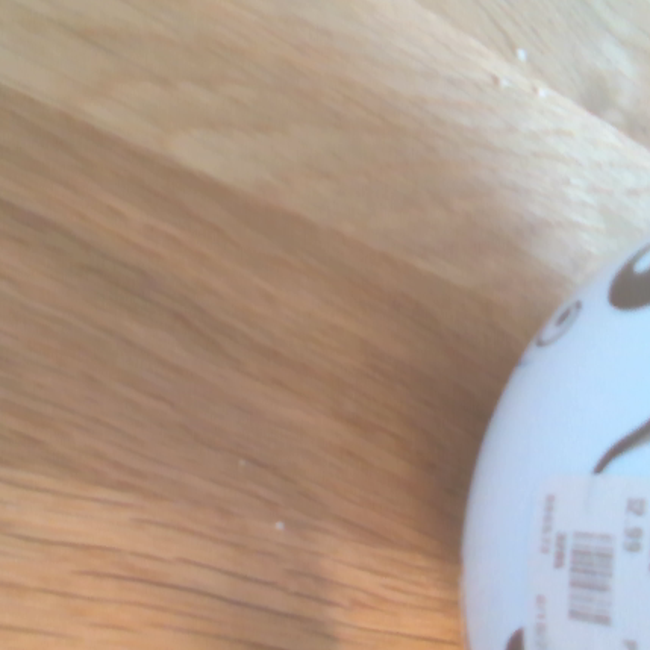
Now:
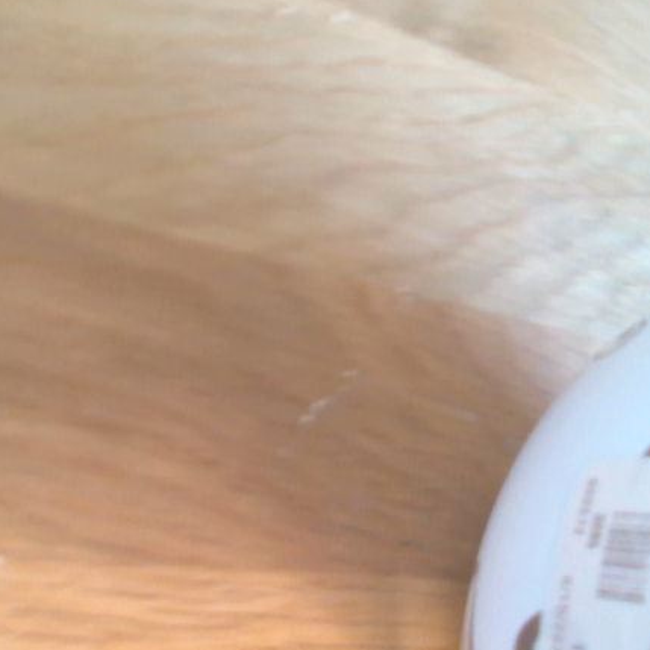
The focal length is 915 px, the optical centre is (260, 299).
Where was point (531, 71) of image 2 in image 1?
out of view
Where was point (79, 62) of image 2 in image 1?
[357, 110]
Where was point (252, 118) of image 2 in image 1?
[475, 172]
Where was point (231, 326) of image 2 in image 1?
[451, 350]
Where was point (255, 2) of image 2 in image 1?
[483, 73]
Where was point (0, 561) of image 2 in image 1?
[279, 529]
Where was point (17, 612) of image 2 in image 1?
[288, 576]
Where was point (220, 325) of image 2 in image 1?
[443, 347]
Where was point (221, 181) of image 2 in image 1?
[451, 223]
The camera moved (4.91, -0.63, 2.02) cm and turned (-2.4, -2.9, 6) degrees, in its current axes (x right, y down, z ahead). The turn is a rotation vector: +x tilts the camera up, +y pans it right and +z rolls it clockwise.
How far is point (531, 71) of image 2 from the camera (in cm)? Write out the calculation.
In image 1: out of view, so can't triangulate
Depth ≈ 19.3 cm
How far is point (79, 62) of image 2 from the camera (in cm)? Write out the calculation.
In image 1: (357, 110)
Lens distortion: small
Without the rotation = (357, 110) rotated by (2.4, 2.9, -6) degrees = (383, 57)
Disparity in x = 383 - 79 = 304 px
Pixels from centre = 383 - 260 = 123 px
Depth = (focal length * move right - pixels from centre * move ahead) / disparity = (915 * 4.91 - 123 * 2.02) / 304 = (4492.65 - 248.46) / 304 = 4244.19 / 304 = 14.0 cm
